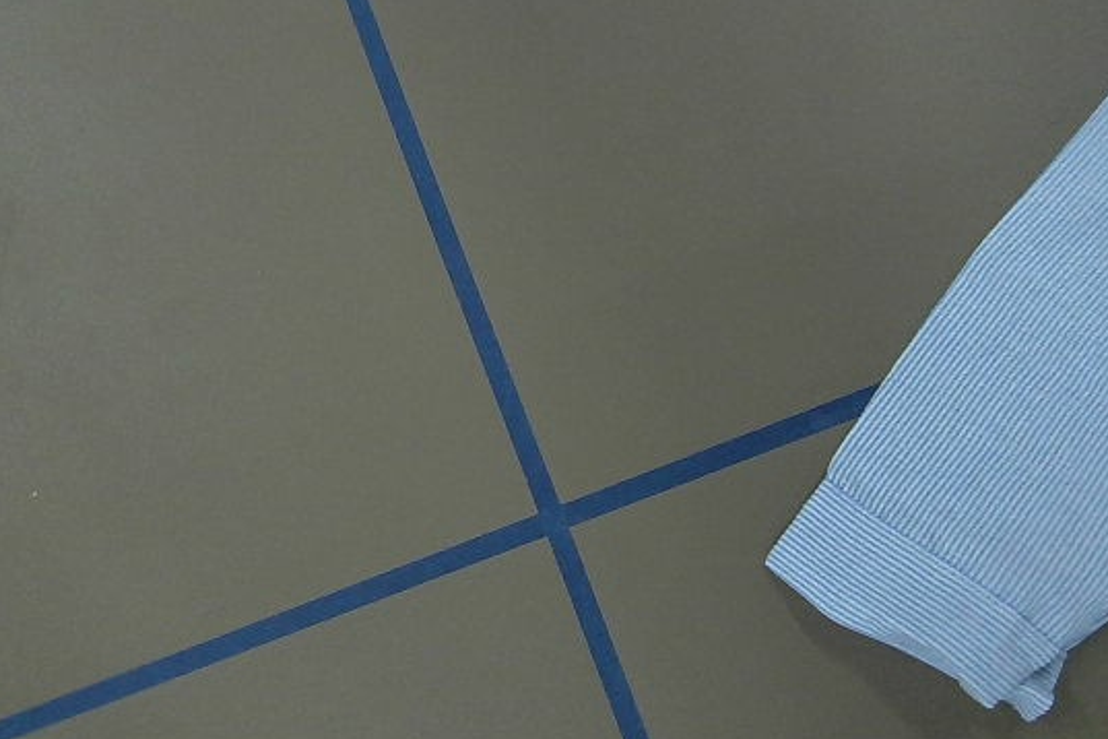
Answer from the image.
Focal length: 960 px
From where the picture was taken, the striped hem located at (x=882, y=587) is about 378 mm away.
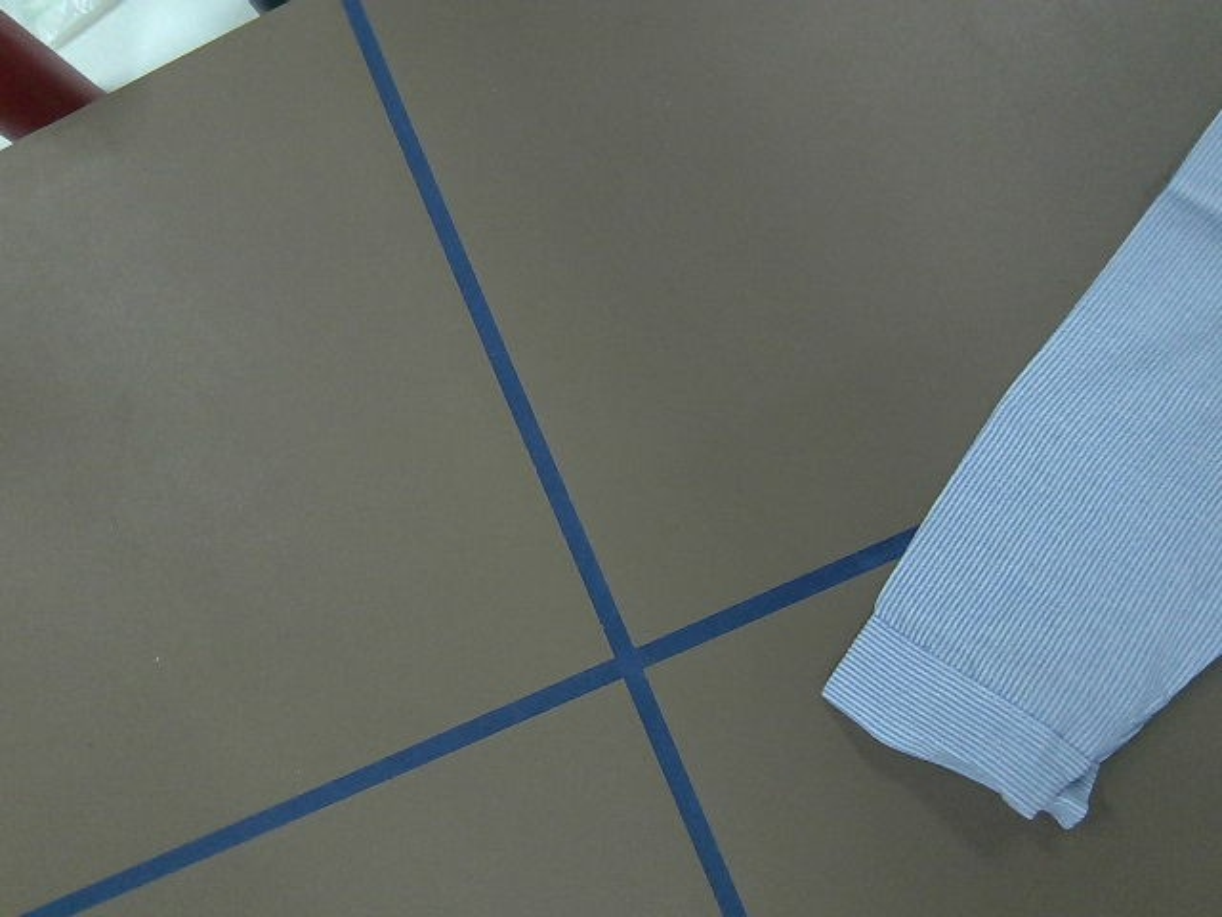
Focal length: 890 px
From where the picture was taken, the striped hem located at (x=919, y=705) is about 385 mm away.
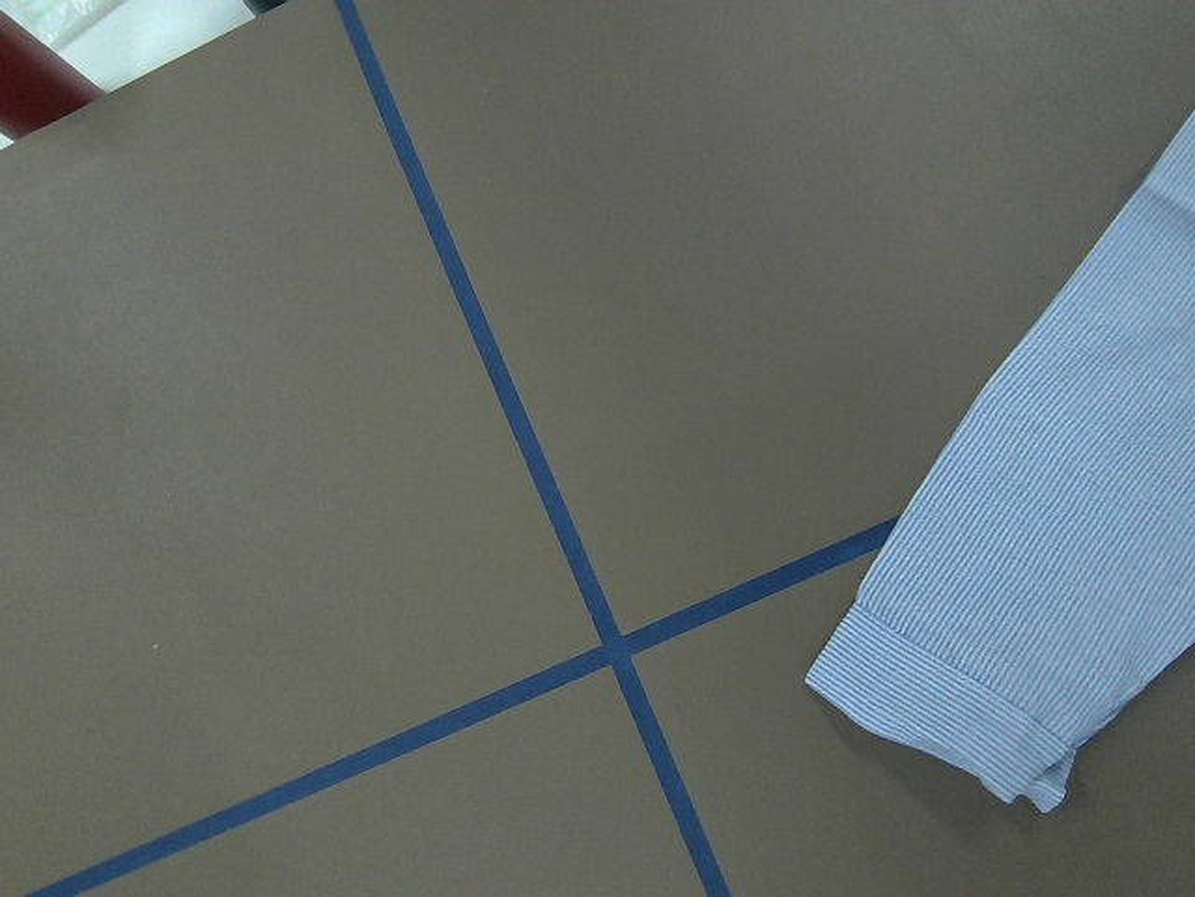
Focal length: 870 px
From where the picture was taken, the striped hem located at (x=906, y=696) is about 384 mm away.
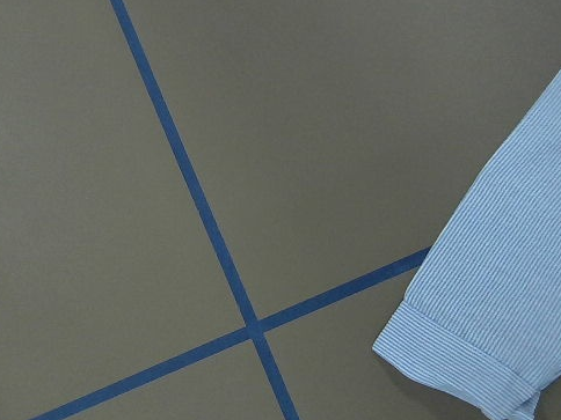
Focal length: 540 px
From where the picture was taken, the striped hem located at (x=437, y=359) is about 382 mm away.
